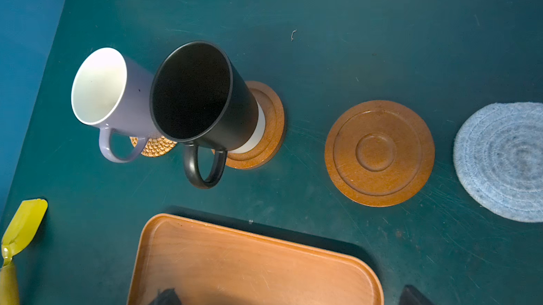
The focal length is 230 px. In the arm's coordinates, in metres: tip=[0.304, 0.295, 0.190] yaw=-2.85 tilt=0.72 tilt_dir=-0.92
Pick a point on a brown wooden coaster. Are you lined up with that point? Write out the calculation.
Brown wooden coaster: pixel (255, 158)
Where the gripper would land if it went straight down: (328, 247)
Gap right in the image ~ -0.085 m
Gap up in the image ~ 0.100 m
Image right, in the arm's axes = (cos(yaw), sin(yaw)) = (cos(-2.85), sin(-2.85)) = (-0.958, -0.287)
Image up, in the arm's axes = (-sin(yaw), cos(yaw)) = (0.287, -0.958)
Move = gap right * image right + gap up * image up = -0.085 * (-0.958, -0.287) + 0.100 * (0.287, -0.958) = (0.110, -0.071) m
Target = tip + move = (0.304, 0.295) + (0.110, -0.071) = (0.414, 0.224) m
Distance to move = sqrt(0.110**2 + (-0.071)**2) = 0.131 m
Lined up (within 0.02 m)? 0.131 >= 0.02, so no
